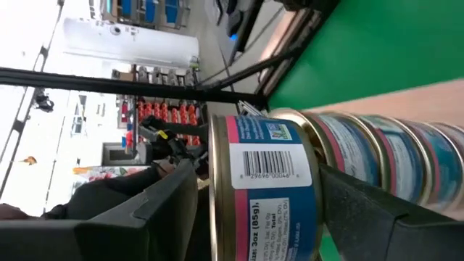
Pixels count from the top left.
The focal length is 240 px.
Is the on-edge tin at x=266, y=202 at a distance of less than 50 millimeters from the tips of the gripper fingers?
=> yes
